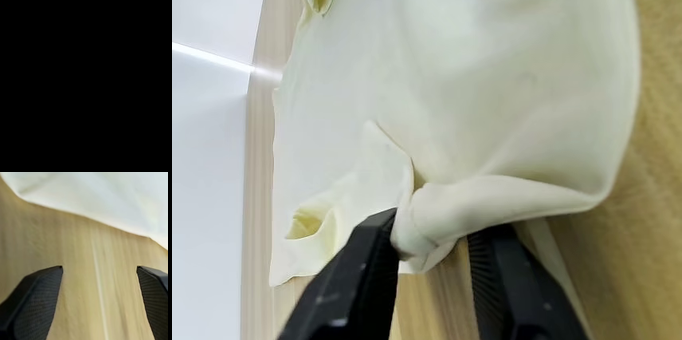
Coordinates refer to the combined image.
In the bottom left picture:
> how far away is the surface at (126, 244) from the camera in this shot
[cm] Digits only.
17.3
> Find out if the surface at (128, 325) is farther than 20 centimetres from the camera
no
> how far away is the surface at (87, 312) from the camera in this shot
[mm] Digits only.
124
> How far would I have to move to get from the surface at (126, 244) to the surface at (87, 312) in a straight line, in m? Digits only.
0.098
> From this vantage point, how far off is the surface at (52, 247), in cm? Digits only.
11.7
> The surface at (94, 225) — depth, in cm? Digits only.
14.9
